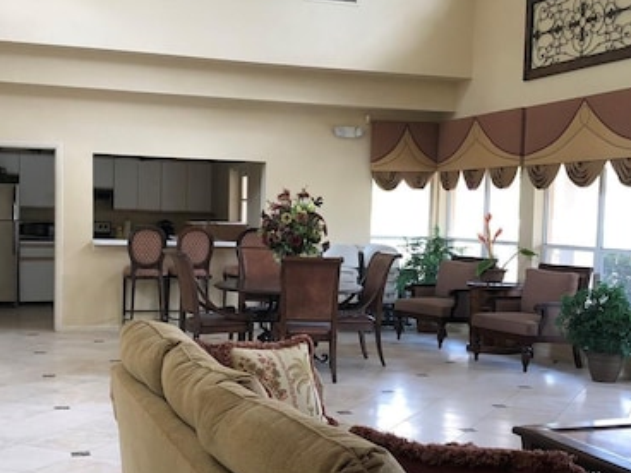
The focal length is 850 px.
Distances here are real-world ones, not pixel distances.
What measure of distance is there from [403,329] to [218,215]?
4.11m

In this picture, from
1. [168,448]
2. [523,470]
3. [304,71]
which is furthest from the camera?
[304,71]

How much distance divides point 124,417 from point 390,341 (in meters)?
5.93

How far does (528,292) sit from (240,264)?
8.85 ft

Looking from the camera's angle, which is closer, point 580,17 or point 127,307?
point 580,17

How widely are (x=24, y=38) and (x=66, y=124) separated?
4.09 ft

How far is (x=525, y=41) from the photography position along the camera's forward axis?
27.8 feet

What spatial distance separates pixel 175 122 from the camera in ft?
30.7

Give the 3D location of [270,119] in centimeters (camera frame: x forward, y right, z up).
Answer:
(973, -52, 133)

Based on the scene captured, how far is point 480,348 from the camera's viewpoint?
314 inches

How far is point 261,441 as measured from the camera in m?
1.88

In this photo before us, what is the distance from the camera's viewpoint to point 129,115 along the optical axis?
920 cm

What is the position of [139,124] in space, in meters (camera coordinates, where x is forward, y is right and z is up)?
(9.23, -1.90, 1.21)

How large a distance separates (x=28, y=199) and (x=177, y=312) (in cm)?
305

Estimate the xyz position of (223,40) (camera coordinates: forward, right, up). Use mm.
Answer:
(8494, -910, 1939)

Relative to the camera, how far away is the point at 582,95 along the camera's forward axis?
7.73m

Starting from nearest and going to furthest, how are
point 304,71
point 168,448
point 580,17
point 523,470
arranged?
point 523,470
point 168,448
point 580,17
point 304,71

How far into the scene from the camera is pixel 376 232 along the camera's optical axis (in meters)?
10.3

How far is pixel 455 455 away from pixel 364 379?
5043 millimetres

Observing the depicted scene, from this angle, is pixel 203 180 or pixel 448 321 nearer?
pixel 448 321

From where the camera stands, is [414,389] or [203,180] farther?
[203,180]

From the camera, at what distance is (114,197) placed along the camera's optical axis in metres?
12.3

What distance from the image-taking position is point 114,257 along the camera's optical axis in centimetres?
932
